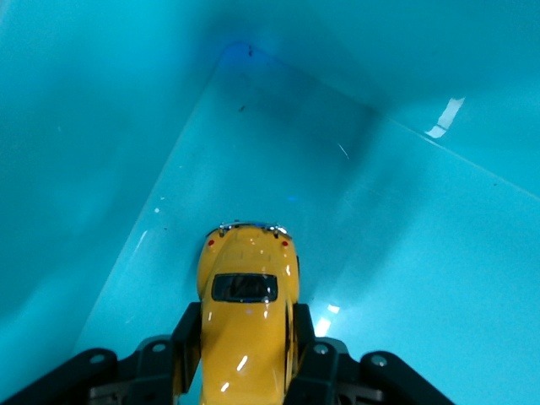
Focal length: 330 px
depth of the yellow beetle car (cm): 13.0
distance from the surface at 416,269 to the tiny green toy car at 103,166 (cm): can't see any tiny green toy car
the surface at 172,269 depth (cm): 17.5
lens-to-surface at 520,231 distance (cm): 15.8
